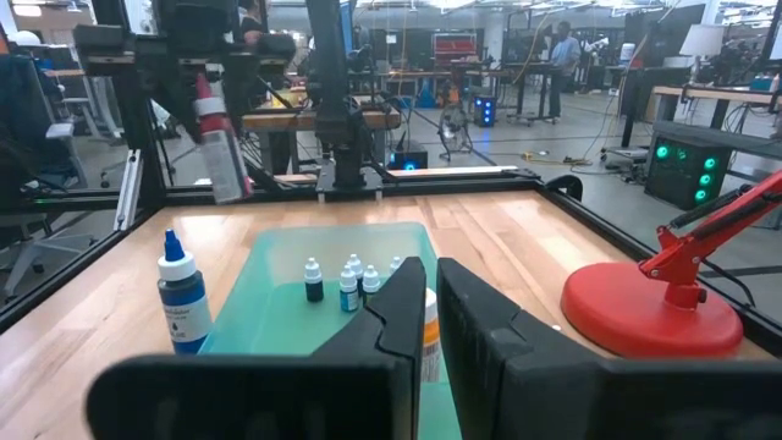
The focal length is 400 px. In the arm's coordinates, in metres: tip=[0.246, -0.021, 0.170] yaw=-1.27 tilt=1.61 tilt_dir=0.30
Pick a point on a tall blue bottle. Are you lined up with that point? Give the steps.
Tall blue bottle: at (180, 285)
Spot straight below the gripper: below the image
Offset right in the image ≈ -0.161 m
Offset up in the image ≈ 0.155 m
Image right, in the arm's axes = (cos(yaw), sin(yaw)) = (cos(-1.27), sin(-1.27)) = (0.296, -0.955)
Image up, in the arm's axes = (-sin(yaw), cos(yaw)) = (0.955, 0.296)
Move = offset right * image right + offset up * image up = -0.161 * (0.296, -0.955) + 0.155 * (0.955, 0.296) = (0.100, 0.200) m
Goal = tip + move = (0.246, -0.021) + (0.100, 0.200) = (0.346, 0.179) m
Distance to move = sqrt(0.100^2 + 0.200^2) = 0.224 m
Lined up (within 0.02 m)? 0.224 >= 0.02, so no
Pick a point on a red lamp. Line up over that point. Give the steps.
Red lamp: at (639, 307)
Spot straight below the gripper: below the image
Offset right in the image ≈ 0.222 m
Offset up in the image ≈ 0.230 m
Image right, in the arm's axes = (cos(yaw), sin(yaw)) = (cos(-1.27), sin(-1.27)) = (0.296, -0.955)
Image up, in the arm's axes = (-sin(yaw), cos(yaw)) = (0.955, 0.296)
Move = offset right * image right + offset up * image up = 0.222 * (0.296, -0.955) + 0.230 * (0.955, 0.296) = (0.285, -0.144) m
Goal = tip + move = (0.246, -0.021) + (0.285, -0.144) = (0.531, -0.165) m
Distance to move = sqrt(0.285^2 + (-0.144)^2) = 0.319 m
Already lined up (within 0.02 m)? 0.319 >= 0.02, so no
